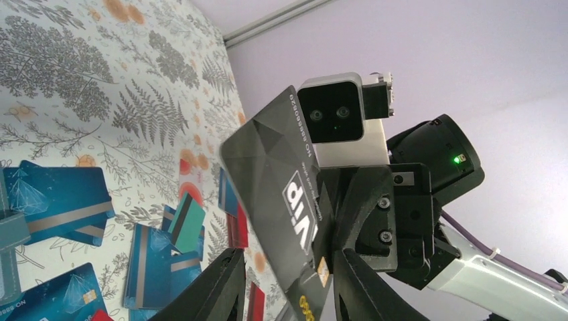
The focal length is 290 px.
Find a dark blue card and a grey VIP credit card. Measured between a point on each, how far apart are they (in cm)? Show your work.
Dark blue card: at (59, 194), depth ~ 25.2 cm
Grey VIP credit card: at (268, 160), depth ~ 9.1 cm
Difference across the image ~ 19.6 cm
Depth difference = 25.2 - 9.1 = 16.1 cm
Distance = sqrt(difference across the image**2 + depth difference**2) = sqrt(19.6**2 + 16.1**2) = 25.4 cm
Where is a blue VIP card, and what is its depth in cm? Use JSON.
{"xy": [147, 291], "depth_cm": 30.5}
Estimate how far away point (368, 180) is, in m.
0.170
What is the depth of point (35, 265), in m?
0.221
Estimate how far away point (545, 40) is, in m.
0.613
